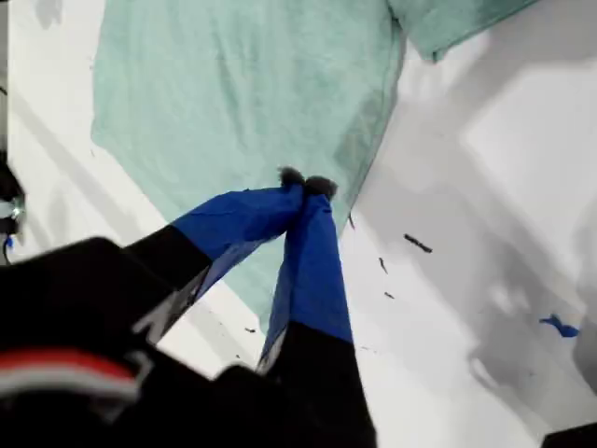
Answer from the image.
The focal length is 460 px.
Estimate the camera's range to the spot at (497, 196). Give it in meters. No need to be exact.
0.21 m
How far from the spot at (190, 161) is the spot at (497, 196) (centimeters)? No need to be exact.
21 cm
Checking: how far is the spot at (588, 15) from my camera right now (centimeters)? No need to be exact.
17 cm
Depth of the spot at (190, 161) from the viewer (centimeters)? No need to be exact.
33 cm
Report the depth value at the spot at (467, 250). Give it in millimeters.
224 mm
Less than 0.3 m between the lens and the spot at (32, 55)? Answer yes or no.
no
